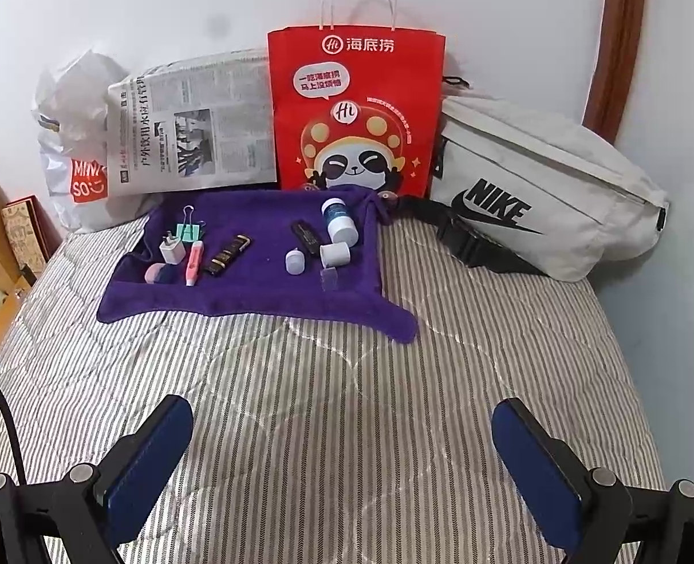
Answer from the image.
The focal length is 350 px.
Find out if point (x=349, y=335) is farther than 100 mm from the camera
Yes.
How much distance lies between point (x=349, y=335) and point (x=432, y=272), point to point? I need it in mm.
145
From the camera's point of view, is point (x=549, y=42) or point (x=289, y=354) farther away?
point (x=549, y=42)
Given 200 mm, is point (x=173, y=125) nearer the camera than that?
No.
Point (x=251, y=560) is how far from the camera? I need it in mm.
207
Tell me if point (x=432, y=272) is farther away than point (x=443, y=351).
Yes.
